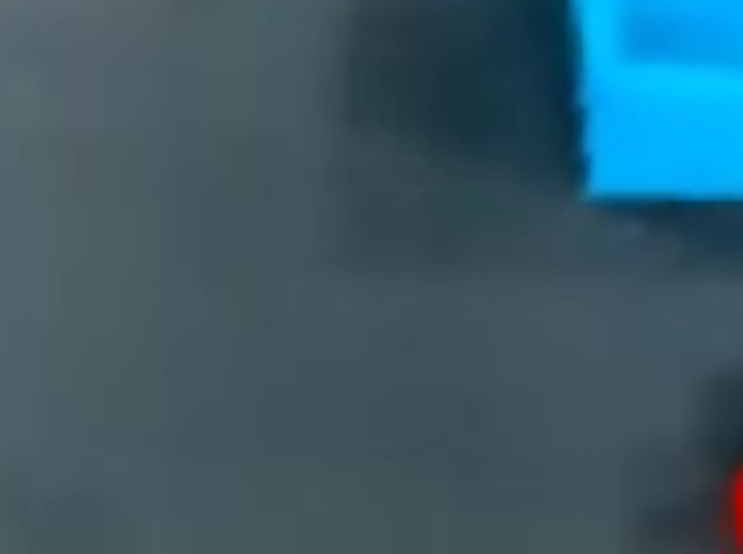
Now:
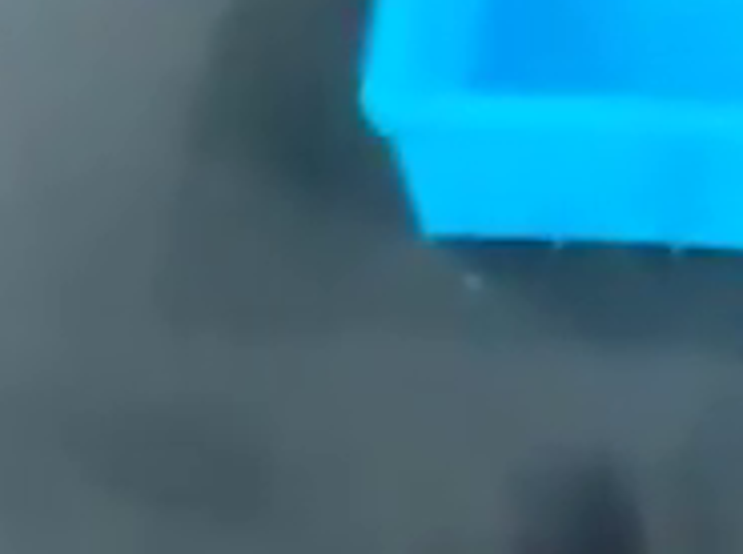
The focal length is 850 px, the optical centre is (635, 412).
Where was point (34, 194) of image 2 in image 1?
[176, 166]
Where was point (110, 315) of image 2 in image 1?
[285, 269]
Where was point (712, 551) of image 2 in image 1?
out of view
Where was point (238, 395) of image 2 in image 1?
[433, 331]
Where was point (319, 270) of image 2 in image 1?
[491, 225]
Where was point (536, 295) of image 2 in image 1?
[681, 240]
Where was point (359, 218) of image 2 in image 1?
[519, 182]
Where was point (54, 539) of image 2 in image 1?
[250, 477]
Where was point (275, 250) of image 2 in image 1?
[445, 209]
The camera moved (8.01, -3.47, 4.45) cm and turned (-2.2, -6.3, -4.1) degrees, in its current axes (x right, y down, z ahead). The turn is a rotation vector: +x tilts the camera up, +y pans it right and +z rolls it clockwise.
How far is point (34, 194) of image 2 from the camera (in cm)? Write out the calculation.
Same point in image 1: (176, 166)
Lens distortion: too large to triangulate
Estimated depth: about 23.5 cm
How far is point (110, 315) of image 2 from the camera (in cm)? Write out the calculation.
Same point in image 1: (285, 269)
Lens distortion: too large to triangulate
Estimated depth: about 22.6 cm
